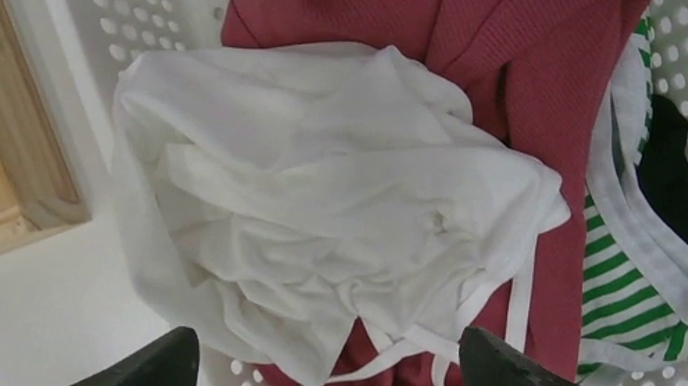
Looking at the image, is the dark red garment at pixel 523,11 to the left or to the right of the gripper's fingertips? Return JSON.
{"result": "right"}
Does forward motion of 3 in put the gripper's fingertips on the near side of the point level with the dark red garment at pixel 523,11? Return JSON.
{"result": true}
